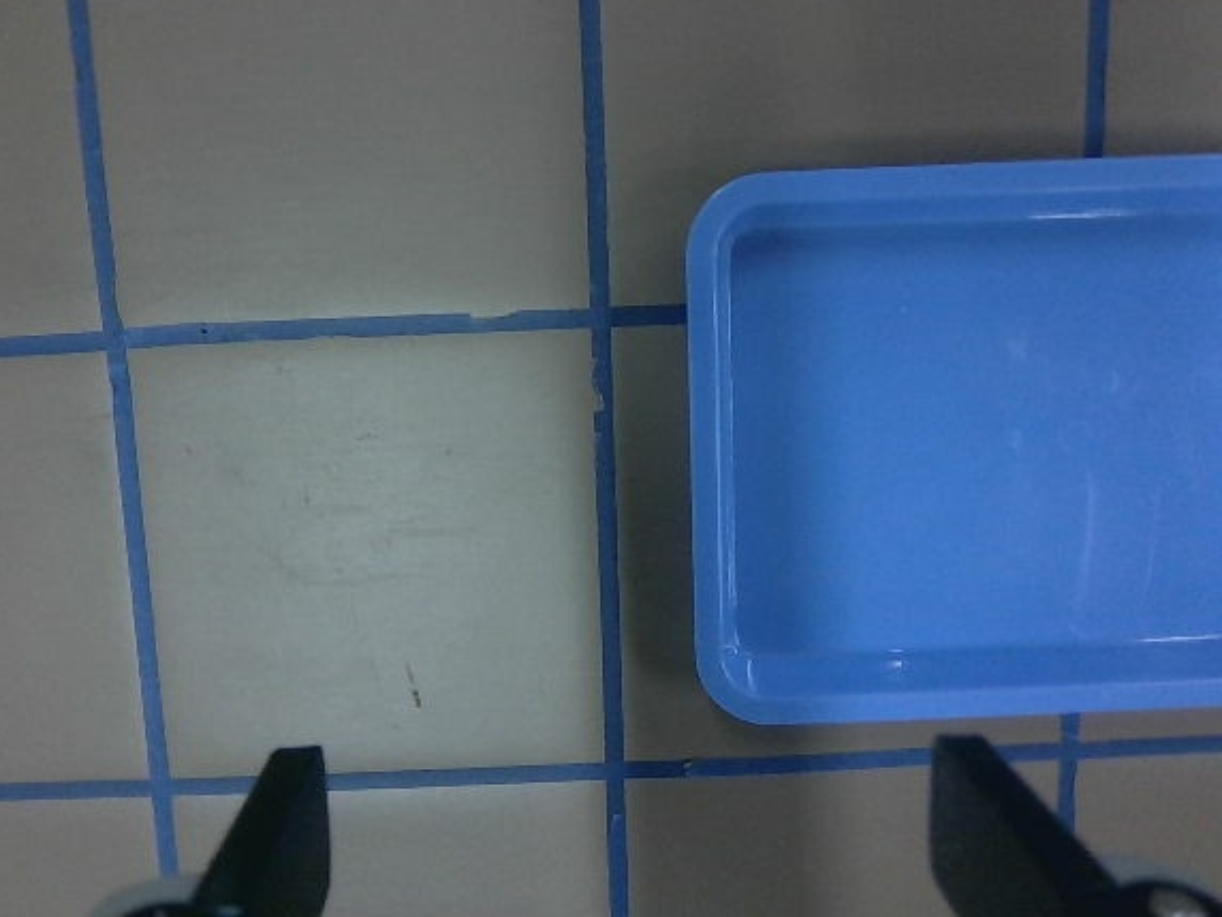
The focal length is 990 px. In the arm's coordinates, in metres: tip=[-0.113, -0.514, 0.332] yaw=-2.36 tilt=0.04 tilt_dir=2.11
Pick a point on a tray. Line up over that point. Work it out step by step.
Tray: pixel (958, 362)
Spot straight below the gripper: (575, 423)
Error right in the image ≈ 0.190 m
Error up in the image ≈ 0.031 m
Image right, in the arm's axes = (cos(yaw), sin(yaw)) = (cos(-2.36), sin(-2.36)) = (-0.710, -0.704)
Image up, in the arm's axes = (-sin(yaw), cos(yaw)) = (0.704, -0.710)
Move = error right · image right + error up · image up = 0.190 · (-0.710, -0.704) + 0.031 · (0.704, -0.710) = (-0.113, -0.156) m
New position = tip + move = (-0.113, -0.514) + (-0.113, -0.156) = (-0.226, -0.670) m
Length of the move = √((-0.113)² + (-0.156)²) = 0.193 m
Lined up to begin with (within 0.02 m)? 0.193 ≥ 0.02, so no
